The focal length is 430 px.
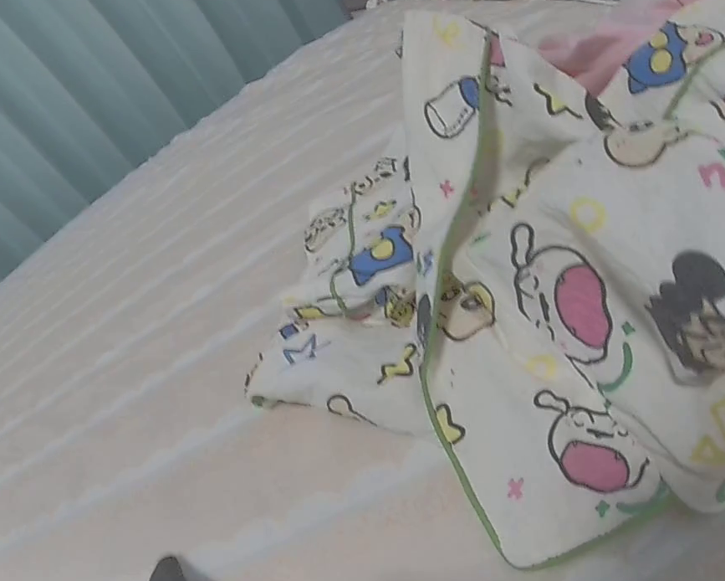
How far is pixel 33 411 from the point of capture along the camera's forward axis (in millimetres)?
327

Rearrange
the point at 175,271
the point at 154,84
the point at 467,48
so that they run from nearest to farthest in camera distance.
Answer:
the point at 467,48 < the point at 175,271 < the point at 154,84

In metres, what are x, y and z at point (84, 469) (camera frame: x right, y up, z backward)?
(-0.189, -0.121, -0.241)

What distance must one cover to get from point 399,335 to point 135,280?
0.355 m

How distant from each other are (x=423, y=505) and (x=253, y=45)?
4.497ft

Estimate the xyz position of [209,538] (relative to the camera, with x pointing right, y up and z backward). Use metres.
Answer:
(-0.068, -0.118, -0.176)

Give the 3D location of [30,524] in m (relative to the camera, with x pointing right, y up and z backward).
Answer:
(-0.229, -0.162, -0.214)

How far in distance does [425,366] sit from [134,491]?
0.599 ft

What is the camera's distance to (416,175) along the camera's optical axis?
0.221 m

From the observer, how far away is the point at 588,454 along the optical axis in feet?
0.493

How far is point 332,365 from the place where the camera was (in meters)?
0.200

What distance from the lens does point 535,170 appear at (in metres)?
0.185

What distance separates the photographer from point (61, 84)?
101.9cm

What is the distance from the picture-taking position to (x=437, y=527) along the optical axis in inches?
6.16

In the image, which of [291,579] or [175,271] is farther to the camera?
[175,271]

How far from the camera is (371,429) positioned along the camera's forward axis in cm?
20.0

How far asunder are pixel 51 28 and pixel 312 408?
4.363ft

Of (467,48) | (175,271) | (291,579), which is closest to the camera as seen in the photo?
(291,579)

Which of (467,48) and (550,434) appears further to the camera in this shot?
(467,48)

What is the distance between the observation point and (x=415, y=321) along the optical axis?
20.4 cm

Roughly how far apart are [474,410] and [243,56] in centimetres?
134.0

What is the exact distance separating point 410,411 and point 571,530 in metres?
0.076

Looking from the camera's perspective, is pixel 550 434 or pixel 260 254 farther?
pixel 260 254
